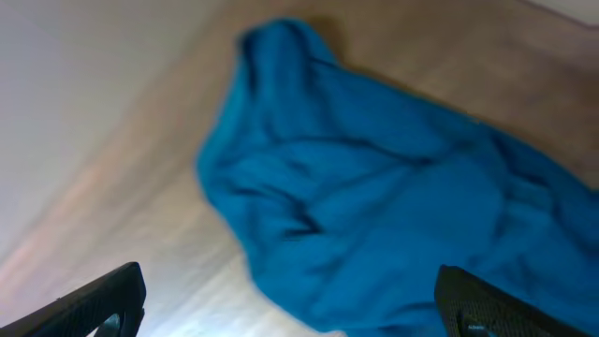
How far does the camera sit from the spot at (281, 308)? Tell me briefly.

25.6 cm or so.

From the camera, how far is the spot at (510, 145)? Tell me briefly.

I'd estimate 22.6 cm.

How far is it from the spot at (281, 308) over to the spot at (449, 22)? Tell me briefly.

Just about 28.6 cm.

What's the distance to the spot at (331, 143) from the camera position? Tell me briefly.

It's about 27.0 cm away.

